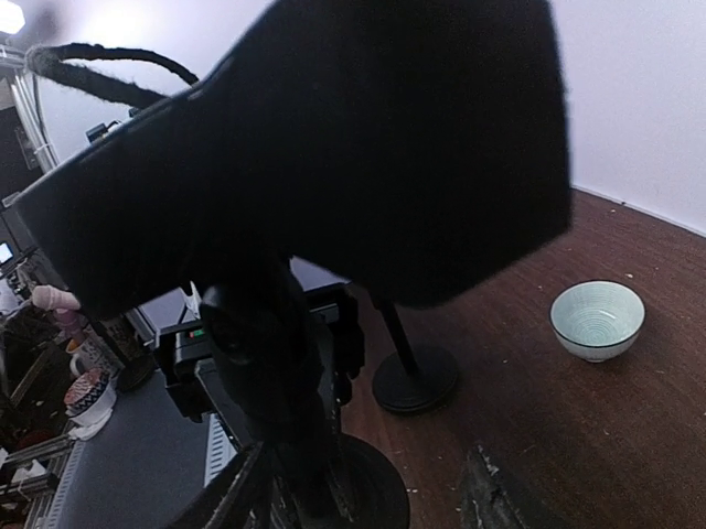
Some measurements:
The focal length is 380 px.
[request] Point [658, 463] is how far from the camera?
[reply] Roughly 22.9cm.
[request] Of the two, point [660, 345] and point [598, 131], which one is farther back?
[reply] Point [598, 131].
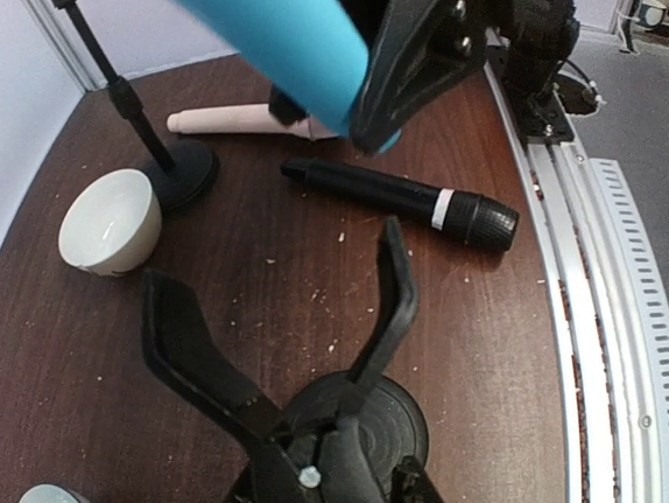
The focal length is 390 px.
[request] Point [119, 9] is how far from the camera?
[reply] Roughly 54.3cm.
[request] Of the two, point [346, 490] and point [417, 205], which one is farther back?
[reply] Point [417, 205].
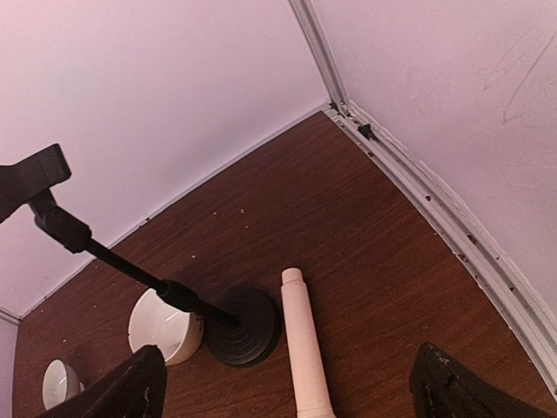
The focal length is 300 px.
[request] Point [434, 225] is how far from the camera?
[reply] Roughly 34.2cm.
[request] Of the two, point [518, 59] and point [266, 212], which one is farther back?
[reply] Point [266, 212].
